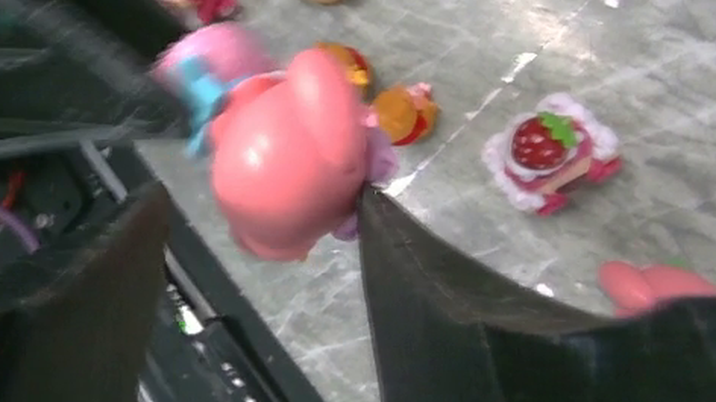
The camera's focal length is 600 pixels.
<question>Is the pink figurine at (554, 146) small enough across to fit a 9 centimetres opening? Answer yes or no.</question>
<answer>Yes</answer>
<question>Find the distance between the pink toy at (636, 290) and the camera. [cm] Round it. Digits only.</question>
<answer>23</answer>
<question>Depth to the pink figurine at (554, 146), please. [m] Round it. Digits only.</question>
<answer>0.23</answer>
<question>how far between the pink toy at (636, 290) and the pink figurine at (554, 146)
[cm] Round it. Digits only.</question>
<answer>6</answer>
